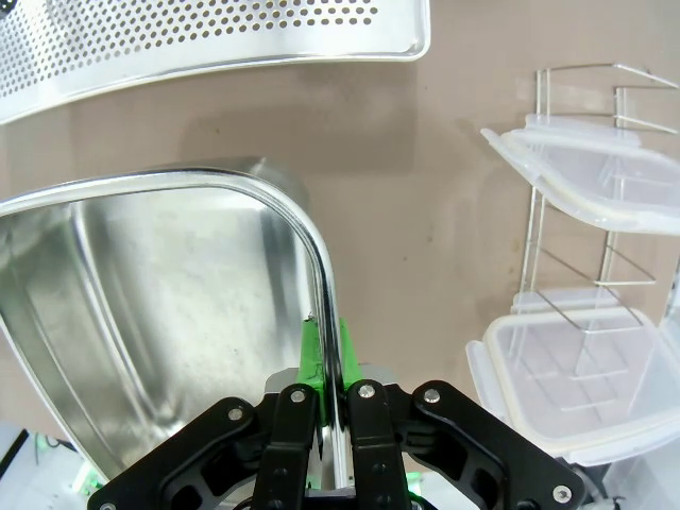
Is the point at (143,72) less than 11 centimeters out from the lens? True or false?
false

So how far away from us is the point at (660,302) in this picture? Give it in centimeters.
32.6 centimeters

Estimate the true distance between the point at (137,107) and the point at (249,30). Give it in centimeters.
11.8 centimeters

